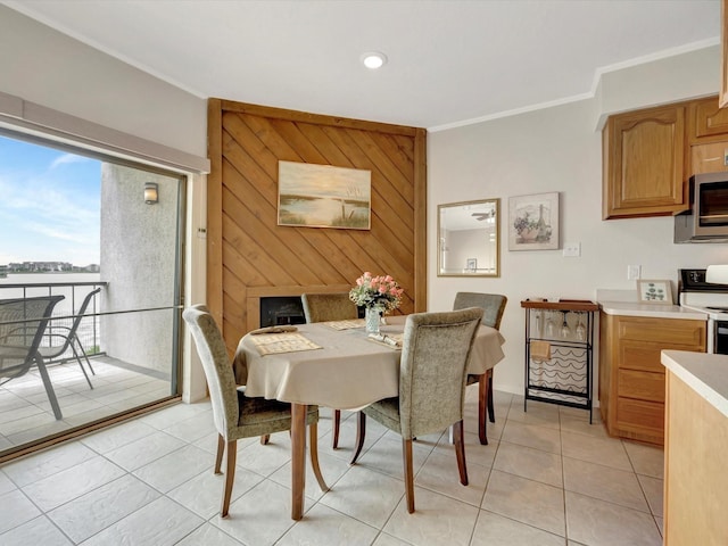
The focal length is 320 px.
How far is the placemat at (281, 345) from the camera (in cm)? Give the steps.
Opposite edges: (257, 351), (321, 346)
Real size ≈ 35.6 cm
Apparent size = √((321 - 257)² + (351 - 346)²) = 64 px
Distance = focal length × real size / apparent size = 320 × 35.6 / 64 = 178.0 cm
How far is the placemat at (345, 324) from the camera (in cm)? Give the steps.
Opposite edges: (325, 324), (364, 320)
Real size ≈ 29.7 cm
Apparent size = √((364 - 325)² + (324 - 320)²) = 39 px
Distance = focal length × real size / apparent size = 320 × 29.7 / 39 = 243.7 cm
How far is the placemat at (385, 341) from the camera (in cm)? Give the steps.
Opposite edges: (368, 337), (403, 337)
Real size ≈ 20.2 cm
Apparent size = 403 - 368 = 35 px
Distance = focal length × real size / apparent size = 320 × 20.2 / 35 = 184.7 cm
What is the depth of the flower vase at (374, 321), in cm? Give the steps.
Opposite edges: (375, 305), (375, 334)
Real size ≈ 19.0 cm
Apparent size = 334 - 305 = 29 px
Distance = focal length × real size / apparent size = 320 × 19.0 / 29 = 209.7 cm
